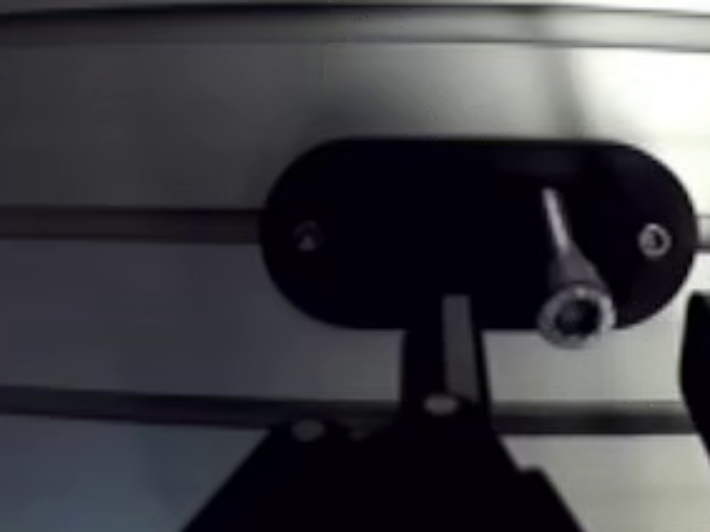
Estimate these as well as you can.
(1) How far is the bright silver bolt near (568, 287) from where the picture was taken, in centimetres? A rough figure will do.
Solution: 19 centimetres
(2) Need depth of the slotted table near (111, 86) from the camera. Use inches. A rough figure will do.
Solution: 9 inches
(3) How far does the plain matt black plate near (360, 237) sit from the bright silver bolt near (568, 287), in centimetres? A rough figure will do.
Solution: 5 centimetres
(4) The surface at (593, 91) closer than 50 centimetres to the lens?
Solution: yes
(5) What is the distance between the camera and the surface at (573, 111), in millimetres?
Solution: 225 millimetres
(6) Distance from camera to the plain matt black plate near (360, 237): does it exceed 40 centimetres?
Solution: no
